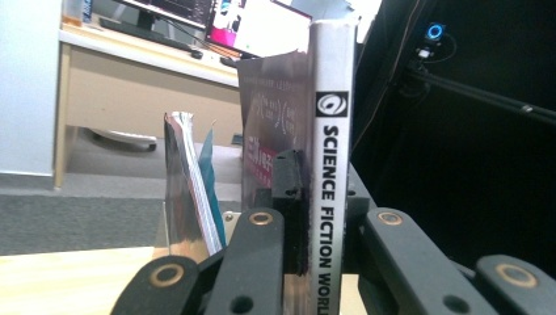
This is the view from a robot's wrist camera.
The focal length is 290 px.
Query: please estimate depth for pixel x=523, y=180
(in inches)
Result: 41.8 inches
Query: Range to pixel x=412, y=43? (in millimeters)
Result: 1408 millimeters
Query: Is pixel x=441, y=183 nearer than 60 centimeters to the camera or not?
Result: no
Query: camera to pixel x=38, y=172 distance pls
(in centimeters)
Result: 127.8 centimeters
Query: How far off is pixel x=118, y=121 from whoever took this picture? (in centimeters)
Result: 134.7 centimeters
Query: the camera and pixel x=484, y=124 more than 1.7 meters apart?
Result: no
